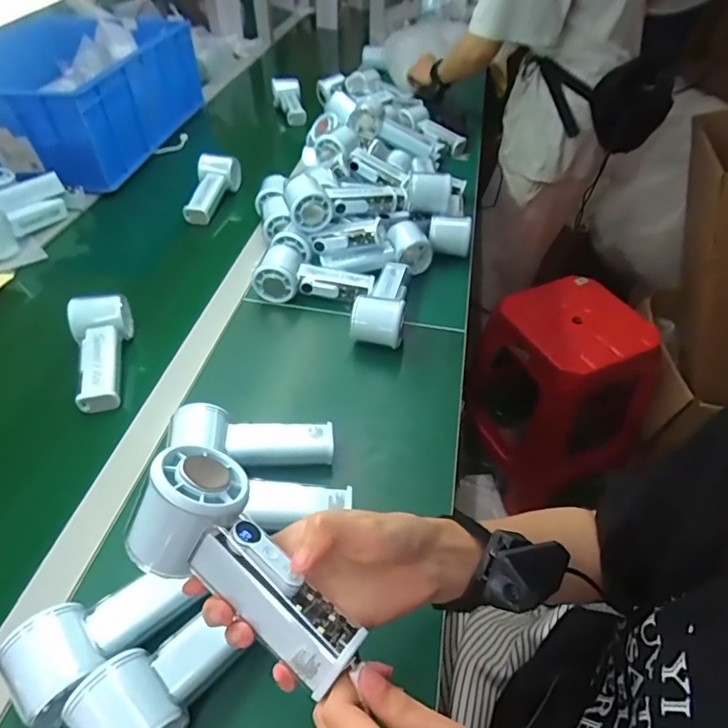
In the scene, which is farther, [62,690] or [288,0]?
[288,0]

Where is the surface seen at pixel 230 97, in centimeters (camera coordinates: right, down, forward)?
(-37.4, -74.8, 141.3)

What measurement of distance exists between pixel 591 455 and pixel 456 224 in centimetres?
74.6

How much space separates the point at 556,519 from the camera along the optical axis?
0.424m

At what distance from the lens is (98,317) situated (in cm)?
58.8

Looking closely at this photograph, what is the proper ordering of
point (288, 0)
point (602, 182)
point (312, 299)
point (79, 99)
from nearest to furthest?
1. point (312, 299)
2. point (79, 99)
3. point (602, 182)
4. point (288, 0)

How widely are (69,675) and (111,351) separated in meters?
0.342

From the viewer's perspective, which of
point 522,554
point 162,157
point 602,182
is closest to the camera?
point 522,554

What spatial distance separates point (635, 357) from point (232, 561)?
0.979 meters

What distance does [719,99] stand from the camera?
115.0 cm

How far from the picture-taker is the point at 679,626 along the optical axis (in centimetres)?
28.6

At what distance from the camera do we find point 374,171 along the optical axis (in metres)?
0.812

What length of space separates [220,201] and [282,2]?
1610mm

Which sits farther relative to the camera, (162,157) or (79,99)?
(162,157)

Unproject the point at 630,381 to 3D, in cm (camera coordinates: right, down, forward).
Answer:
(55.0, 3.6, 104.2)

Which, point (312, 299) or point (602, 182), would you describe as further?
point (602, 182)

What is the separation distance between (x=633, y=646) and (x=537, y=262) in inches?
48.07

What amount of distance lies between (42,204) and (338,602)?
0.816 m

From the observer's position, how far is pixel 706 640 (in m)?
0.265

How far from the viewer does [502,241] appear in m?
1.319

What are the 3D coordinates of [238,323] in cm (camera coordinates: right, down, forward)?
(-16.7, -5.4, 67.0)

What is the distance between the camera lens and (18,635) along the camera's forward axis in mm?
340

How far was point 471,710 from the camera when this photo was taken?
0.506m
